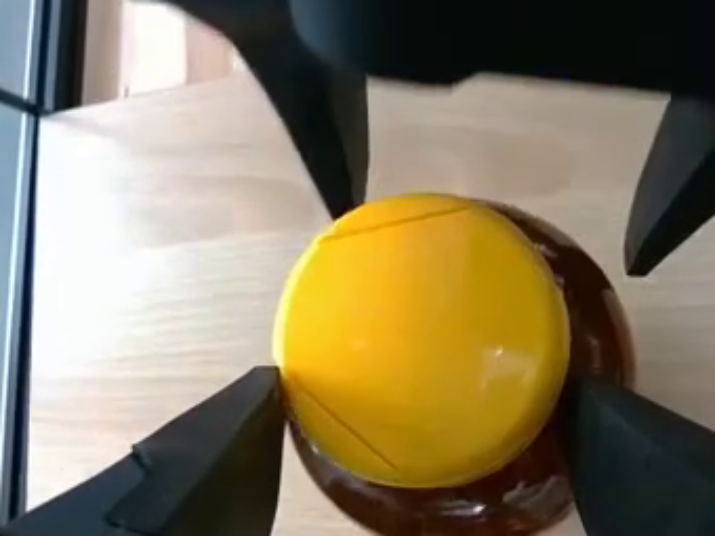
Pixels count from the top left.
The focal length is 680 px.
[request] How far away from the viewer does the spot at pixel 188,328 sit?
[reply] 28.1 cm
[request] Along the optical axis, what's the offset from the spot at pixel 257,303 to the spot at pixel 123,13?
[reply] 10.7 cm
[request] Estimate depth: the spot at pixel 74,301.
[reply] 30.7 cm
[request] What's the depth to the spot at pixel 244,76?
[reply] 28.8 cm
